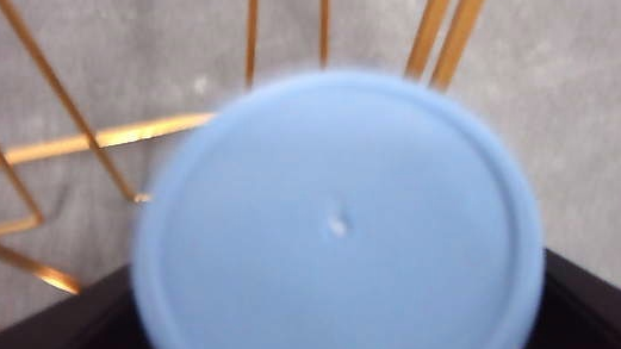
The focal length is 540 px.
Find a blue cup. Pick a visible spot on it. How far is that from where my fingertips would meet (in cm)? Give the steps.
Where the fingertips would meet: at (345, 243), depth ≈ 13.3 cm
Blue cup: at (339, 253), depth ≈ 8.0 cm
Ahead = object depth - fingertip depth = 8.0 - 13.3 = -5.3 cm
Right of the fingertips ≈ -0.1 cm
Down from the fingertips ≈ -0.9 cm
Total distance = √(ahead² + right² + down²) = √((-5.3)² + (-0.1)² + (-0.9)²) = 5.4 cm
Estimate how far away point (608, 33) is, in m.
0.318
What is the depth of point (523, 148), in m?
0.270
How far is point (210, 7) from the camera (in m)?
0.302
